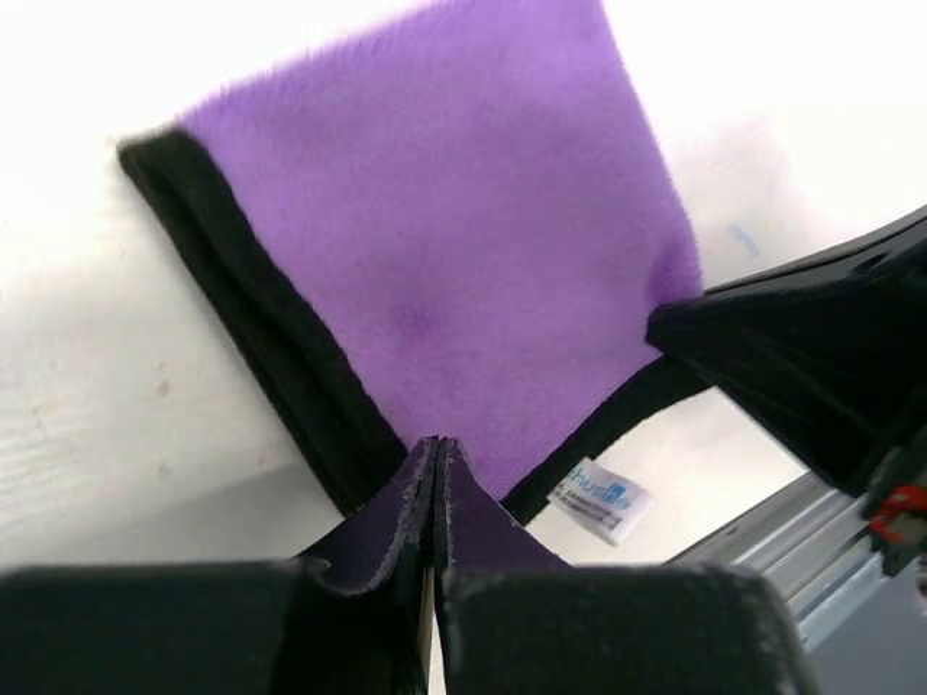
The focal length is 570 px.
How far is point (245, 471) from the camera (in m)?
0.153
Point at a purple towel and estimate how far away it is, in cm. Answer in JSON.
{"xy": [429, 223], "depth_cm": 16.0}
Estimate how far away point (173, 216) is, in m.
0.134
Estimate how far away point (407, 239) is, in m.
0.157
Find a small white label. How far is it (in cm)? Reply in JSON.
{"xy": [619, 507], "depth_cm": 17.2}
